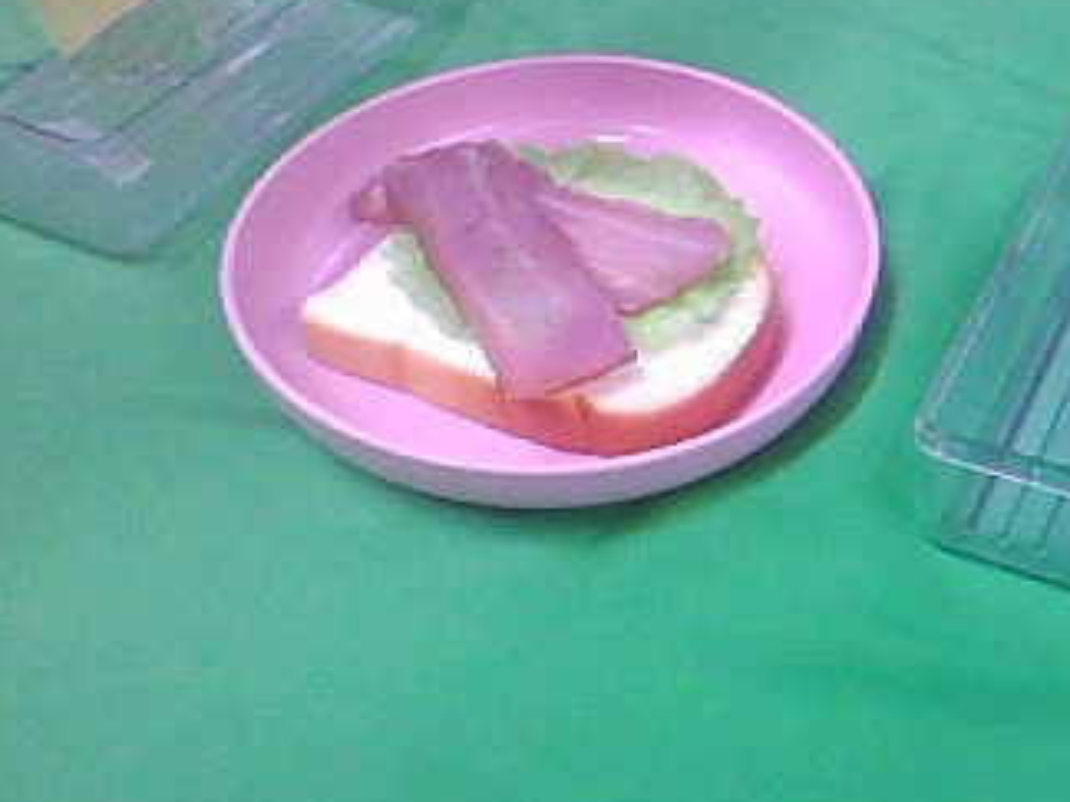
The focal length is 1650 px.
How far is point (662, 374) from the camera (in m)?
0.490
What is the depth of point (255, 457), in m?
0.499
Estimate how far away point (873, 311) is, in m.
0.544
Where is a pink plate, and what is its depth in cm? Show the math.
Pixel: (295, 235)
Edge pixels: (222, 282), (873, 282)
Size in pixels = 873 - 222 = 651 px
Physical size ~ 20.1 cm
Distance from the camera = focal length * physical size / size in pixels = 1650 * 20.1 / 651 = 50.9 cm
